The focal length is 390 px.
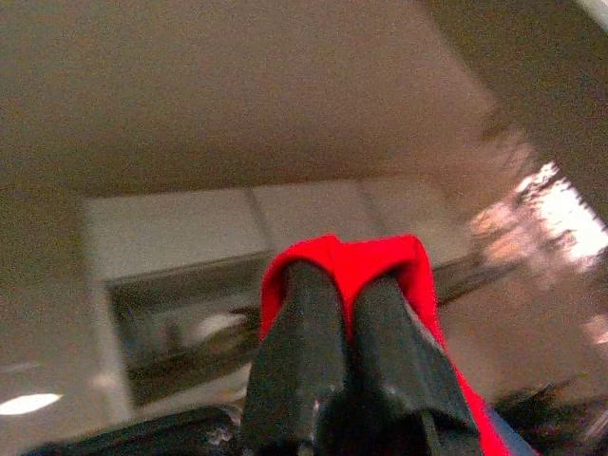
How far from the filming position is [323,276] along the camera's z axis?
0.251 ft

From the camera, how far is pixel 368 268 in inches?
3.16

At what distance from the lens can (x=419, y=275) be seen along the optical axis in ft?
0.28

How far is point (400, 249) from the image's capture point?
0.09m

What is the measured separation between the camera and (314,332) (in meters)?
0.06

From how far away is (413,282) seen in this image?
0.09 metres

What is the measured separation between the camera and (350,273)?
78mm

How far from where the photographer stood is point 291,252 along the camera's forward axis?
8.6 cm
